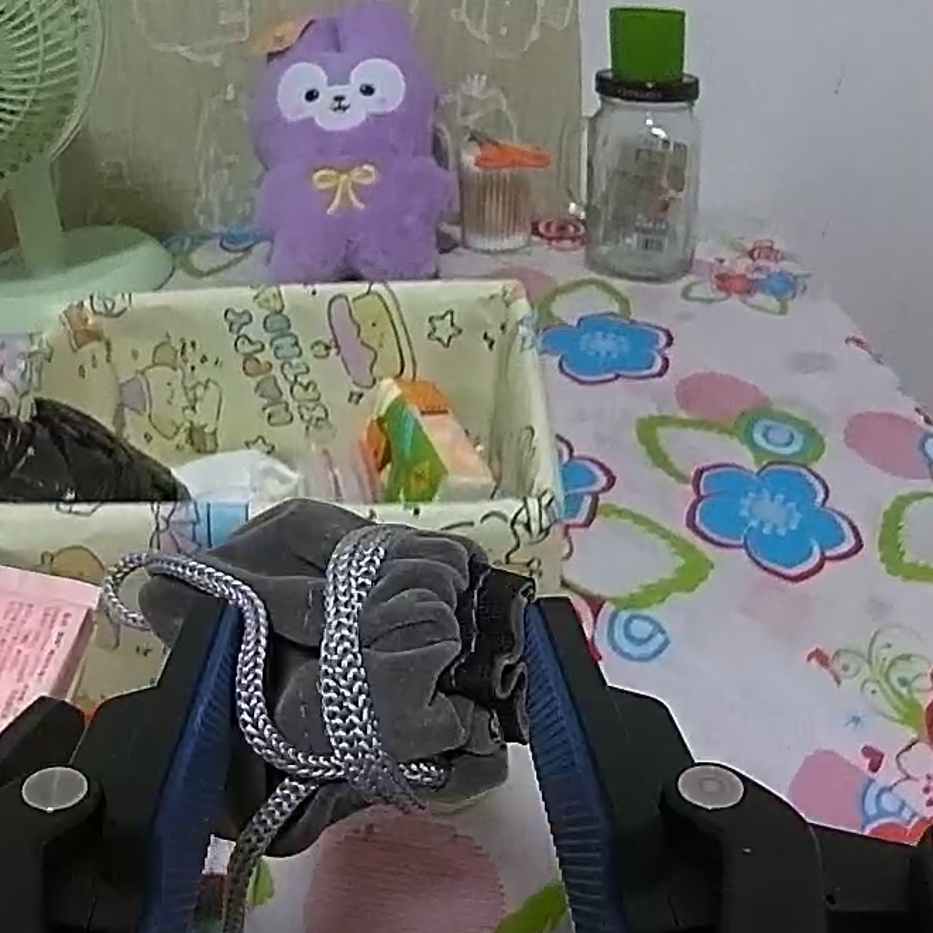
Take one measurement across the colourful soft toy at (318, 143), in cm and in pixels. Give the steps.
Physical size ≈ 12.5 cm
Edge pixels: (255, 147), (430, 137)
Size in pixels = sqrt((430 - 255)^2 + (147 - 137)^2) = 175 px
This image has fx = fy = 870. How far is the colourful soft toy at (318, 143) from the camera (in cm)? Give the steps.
Depth = focal length * physical size / size in pixels = 870 * 12.5 / 175 = 62.1 cm
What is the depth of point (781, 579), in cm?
32.3
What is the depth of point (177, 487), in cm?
31.5
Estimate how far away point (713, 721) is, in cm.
26.8
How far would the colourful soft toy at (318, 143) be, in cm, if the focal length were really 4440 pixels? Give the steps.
Depth = focal length * physical size / size in pixels = 4440 * 12.5 / 175 = 317.1 cm
